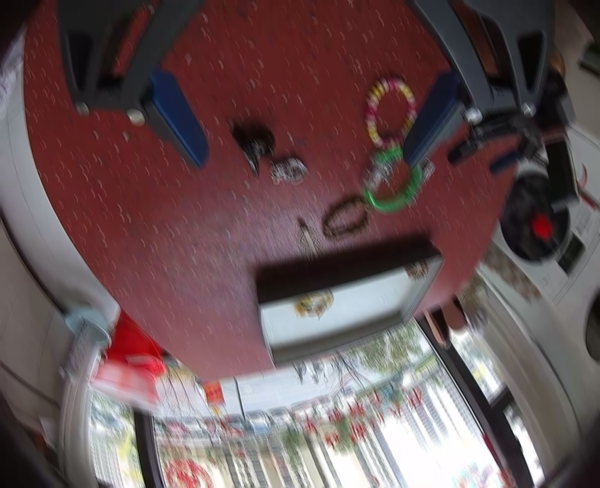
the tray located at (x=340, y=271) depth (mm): 295
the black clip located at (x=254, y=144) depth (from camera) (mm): 166
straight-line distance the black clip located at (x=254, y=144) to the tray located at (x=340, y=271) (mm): 195
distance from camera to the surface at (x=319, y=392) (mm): 967
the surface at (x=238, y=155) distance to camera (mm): 183
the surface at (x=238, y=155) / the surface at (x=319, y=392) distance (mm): 1187
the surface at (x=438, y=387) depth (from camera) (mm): 913
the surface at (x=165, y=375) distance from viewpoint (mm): 945
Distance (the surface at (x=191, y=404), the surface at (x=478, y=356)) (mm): 1657
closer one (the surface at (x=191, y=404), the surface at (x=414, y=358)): surface at (x=191, y=404)
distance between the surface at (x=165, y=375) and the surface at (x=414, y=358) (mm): 1447
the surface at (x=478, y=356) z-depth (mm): 954
